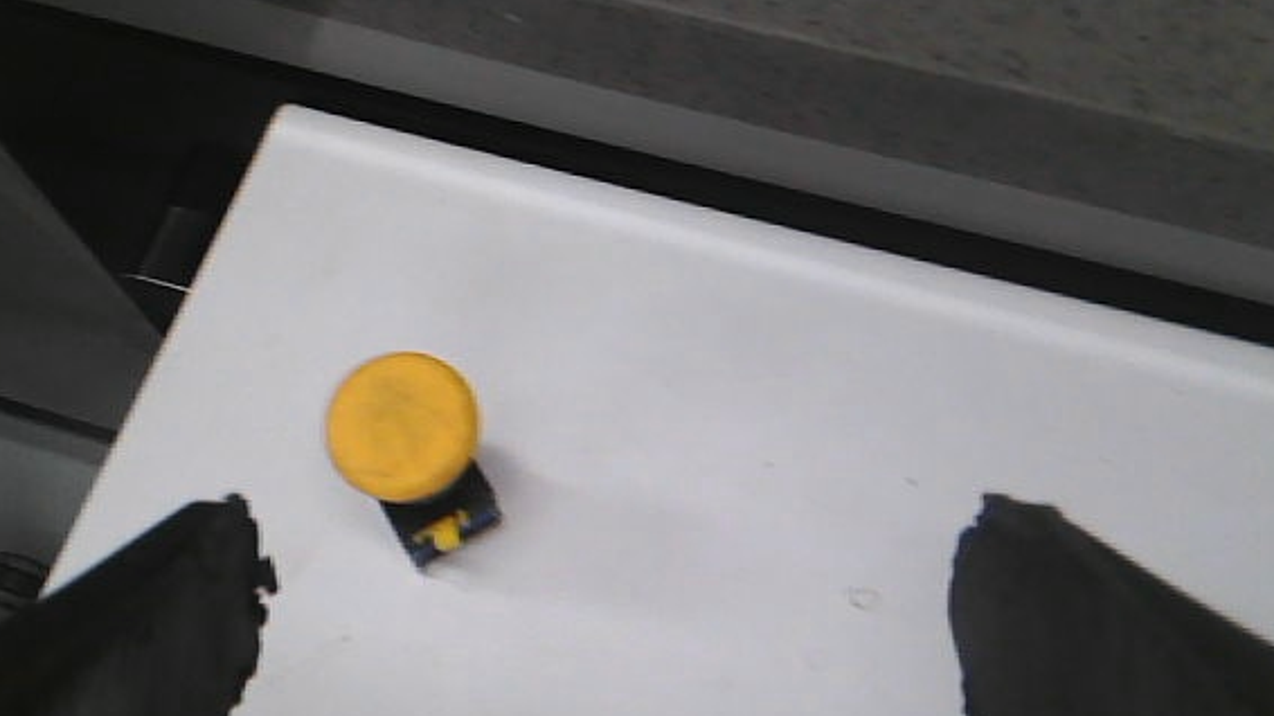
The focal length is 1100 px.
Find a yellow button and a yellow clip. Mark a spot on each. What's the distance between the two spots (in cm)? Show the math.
Yellow button: at (404, 413), depth: about 27.1 cm
Yellow clip: at (444, 537), depth: about 29.6 cm
Offset in the image plane: about 3.6 cm
Depth offset = 29.6 - 27.1 = 2.5 cm
Total distance = sqrt(offset in the image plane^2 + depth offset^2) = sqrt(3.6^2 + 2.5^2) = 4.4 cm
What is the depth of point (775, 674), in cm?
31.5
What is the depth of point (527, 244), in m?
0.378
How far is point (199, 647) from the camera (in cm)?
9.5
